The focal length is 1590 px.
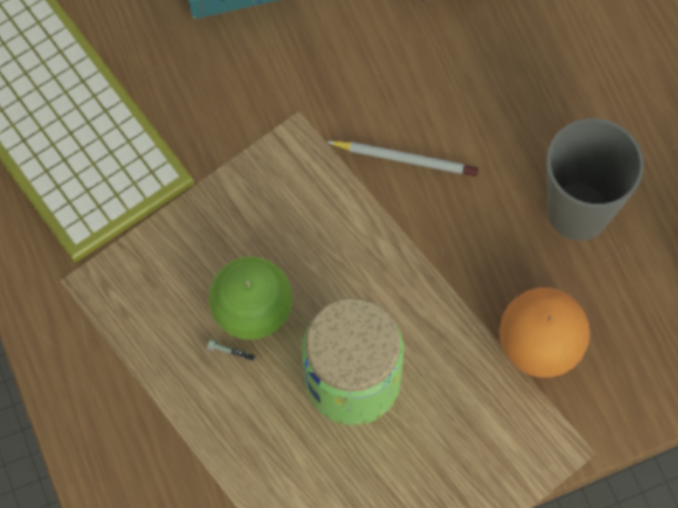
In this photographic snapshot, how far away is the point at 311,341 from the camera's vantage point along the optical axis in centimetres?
130.2

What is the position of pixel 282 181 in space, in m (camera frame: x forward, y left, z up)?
(1.478, 0.052, 0.067)

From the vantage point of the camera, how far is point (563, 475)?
4.526 ft

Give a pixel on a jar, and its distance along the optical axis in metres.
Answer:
(352, 360), 1.296 metres

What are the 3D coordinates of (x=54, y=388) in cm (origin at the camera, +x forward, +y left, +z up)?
(141.4, 24.9, -11.7)

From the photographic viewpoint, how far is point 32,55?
1.508m

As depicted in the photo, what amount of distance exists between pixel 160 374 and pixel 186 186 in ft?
0.582

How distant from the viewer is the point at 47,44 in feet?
4.958

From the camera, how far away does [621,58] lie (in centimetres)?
152.0

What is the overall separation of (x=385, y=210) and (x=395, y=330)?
0.637 feet

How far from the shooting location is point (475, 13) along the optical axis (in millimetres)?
1538

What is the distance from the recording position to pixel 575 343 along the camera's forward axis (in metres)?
1.356

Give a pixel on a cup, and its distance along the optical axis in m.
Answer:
(591, 175), 1.454 m

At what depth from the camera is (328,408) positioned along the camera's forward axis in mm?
1361
